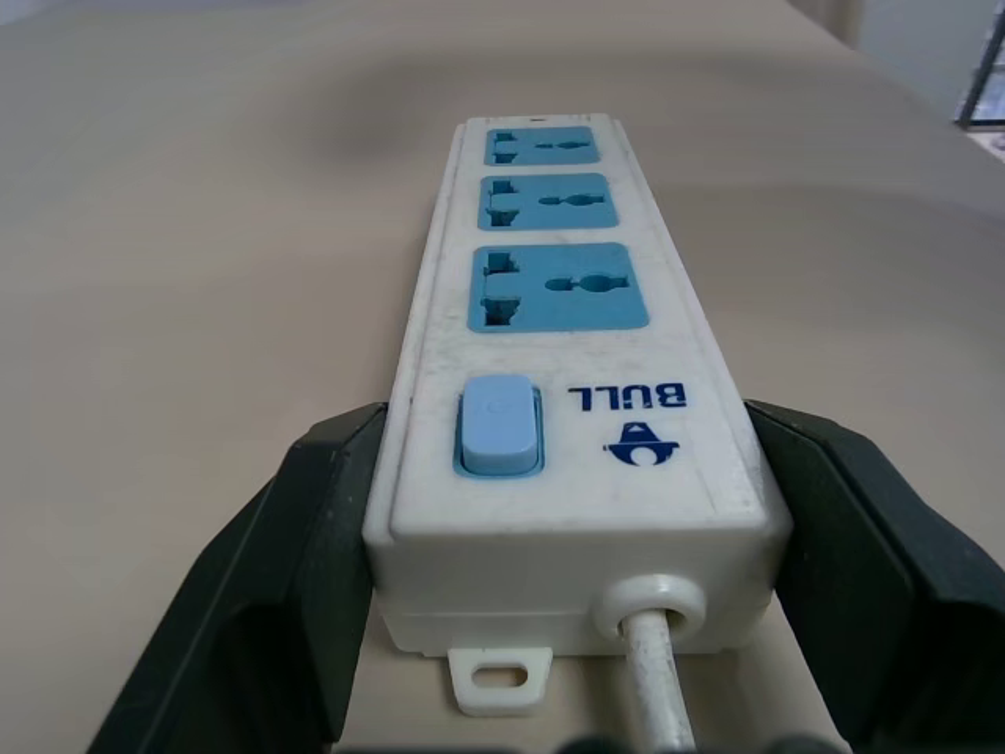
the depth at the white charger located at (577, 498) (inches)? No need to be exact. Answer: It's 3 in away.
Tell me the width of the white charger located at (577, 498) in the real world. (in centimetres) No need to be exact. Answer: 6 cm
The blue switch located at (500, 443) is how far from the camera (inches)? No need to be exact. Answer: Close to 3 in.
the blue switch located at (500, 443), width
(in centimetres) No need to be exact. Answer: Just about 1 cm.
